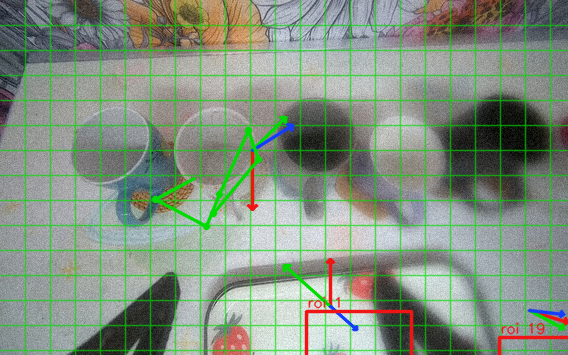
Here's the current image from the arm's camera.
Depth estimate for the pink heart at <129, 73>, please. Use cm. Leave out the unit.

36.4

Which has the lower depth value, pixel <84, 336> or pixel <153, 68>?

pixel <84, 336>

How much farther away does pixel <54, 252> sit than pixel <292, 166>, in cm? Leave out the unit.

7.8

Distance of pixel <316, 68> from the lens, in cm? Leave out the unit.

37.4

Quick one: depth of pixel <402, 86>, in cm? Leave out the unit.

36.6

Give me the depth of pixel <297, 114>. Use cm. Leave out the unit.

23.2

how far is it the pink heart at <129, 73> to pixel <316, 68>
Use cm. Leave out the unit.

34.5

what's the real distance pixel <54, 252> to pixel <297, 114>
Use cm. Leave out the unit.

37.8

